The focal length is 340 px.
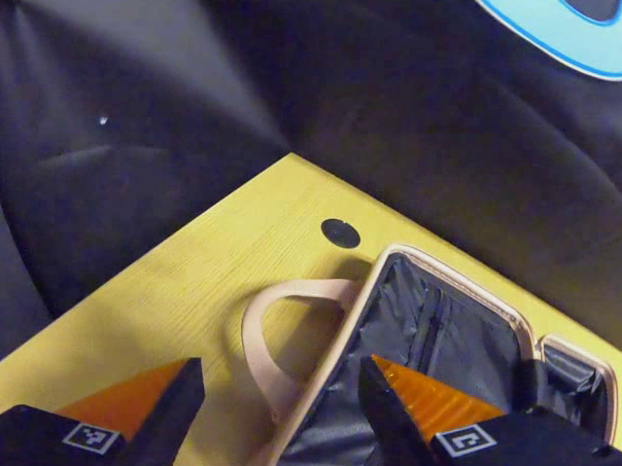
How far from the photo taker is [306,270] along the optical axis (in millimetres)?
353

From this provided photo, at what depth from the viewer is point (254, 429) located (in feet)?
0.67

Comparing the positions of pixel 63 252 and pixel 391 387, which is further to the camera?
pixel 63 252

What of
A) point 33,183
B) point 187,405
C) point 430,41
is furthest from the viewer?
point 33,183

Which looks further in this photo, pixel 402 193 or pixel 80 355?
pixel 402 193

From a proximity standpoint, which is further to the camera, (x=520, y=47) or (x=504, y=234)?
(x=504, y=234)

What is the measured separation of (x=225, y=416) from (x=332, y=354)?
98 millimetres

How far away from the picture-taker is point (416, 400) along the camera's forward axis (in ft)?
0.35

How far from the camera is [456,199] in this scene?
42.4cm

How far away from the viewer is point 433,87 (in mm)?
318

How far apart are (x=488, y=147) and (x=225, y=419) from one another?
1.334 feet

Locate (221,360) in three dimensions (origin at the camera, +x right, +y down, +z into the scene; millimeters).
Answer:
(-70, 119, 242)

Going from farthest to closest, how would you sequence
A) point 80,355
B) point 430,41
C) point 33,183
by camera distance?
point 33,183, point 430,41, point 80,355

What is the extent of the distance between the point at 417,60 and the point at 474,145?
132 millimetres

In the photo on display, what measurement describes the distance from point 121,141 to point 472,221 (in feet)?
1.76

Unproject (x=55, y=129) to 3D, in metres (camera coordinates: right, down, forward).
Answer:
(-0.370, -0.168, 0.350)

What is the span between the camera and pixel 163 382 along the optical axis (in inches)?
4.53

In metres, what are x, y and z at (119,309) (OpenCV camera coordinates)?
(-0.160, 0.076, 0.239)

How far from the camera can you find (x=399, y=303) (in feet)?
0.95

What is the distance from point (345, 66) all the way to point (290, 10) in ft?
0.34

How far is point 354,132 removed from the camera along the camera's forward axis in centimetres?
42.5

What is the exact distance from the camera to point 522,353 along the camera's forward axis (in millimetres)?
297

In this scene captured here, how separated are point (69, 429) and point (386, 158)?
0.45 m
